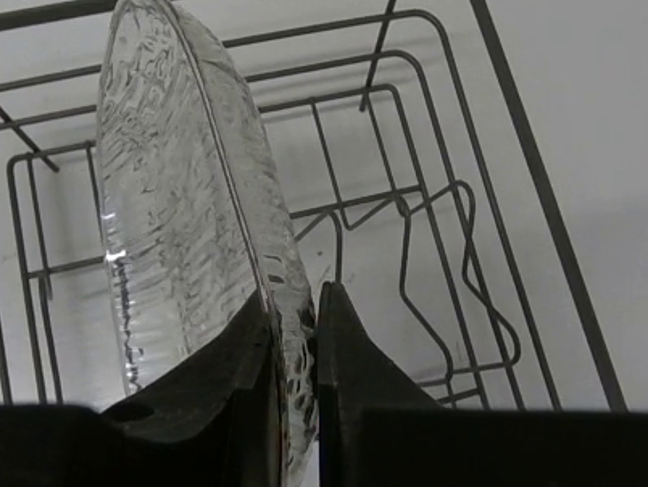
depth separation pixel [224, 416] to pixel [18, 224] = 26.0 centimetres
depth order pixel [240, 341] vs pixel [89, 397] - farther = pixel [89, 397]
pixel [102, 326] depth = 32.7 centimetres
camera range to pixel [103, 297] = 33.0 centimetres
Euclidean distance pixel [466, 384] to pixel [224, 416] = 28.5 centimetres
